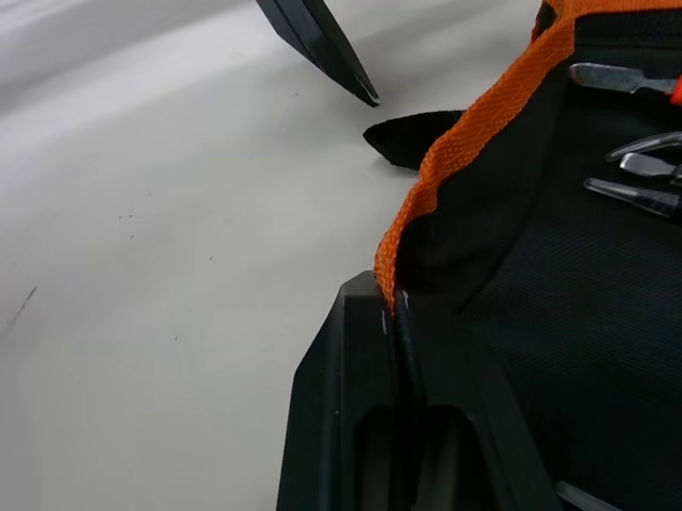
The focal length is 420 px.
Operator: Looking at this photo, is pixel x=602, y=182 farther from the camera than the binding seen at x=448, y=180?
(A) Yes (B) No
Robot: (A) Yes
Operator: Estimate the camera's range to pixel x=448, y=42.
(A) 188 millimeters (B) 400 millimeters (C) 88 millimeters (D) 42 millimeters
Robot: (A) 188 millimeters
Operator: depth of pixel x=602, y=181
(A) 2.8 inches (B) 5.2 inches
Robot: (B) 5.2 inches
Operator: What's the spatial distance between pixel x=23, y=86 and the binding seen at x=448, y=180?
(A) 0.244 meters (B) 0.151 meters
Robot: (A) 0.244 meters
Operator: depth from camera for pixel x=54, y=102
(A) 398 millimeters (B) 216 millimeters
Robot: (B) 216 millimeters
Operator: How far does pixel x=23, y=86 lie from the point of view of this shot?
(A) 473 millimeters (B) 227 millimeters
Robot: (B) 227 millimeters
